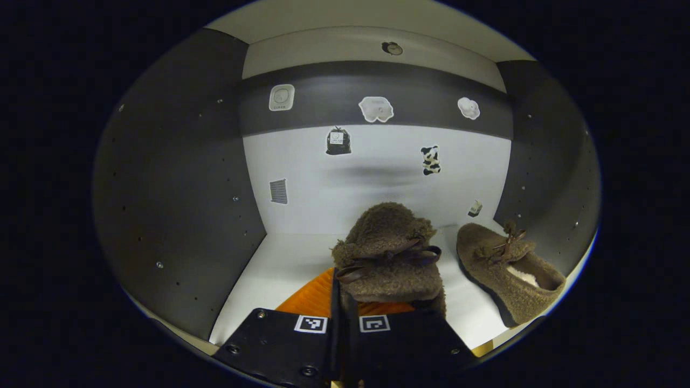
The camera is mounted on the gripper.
How much distance separates the camera from the surface at (291,108)? -> approx. 7.8 in
Report the depth value at the surface at (350,166). -> approx. 9.3 in
How long would a straight line from the surface at (350,166) to the surface at (401,78) be? -> approx. 6.7 in
Tell me the distance between the surface at (287,214) and the surface at (291,108). -> approx. 7.3 in
How far away from the viewer does the surface at (401,78) sit? -> approx. 7.0 in
In this image, is the surface at (287,214) over 7 in away from the camera? -> yes
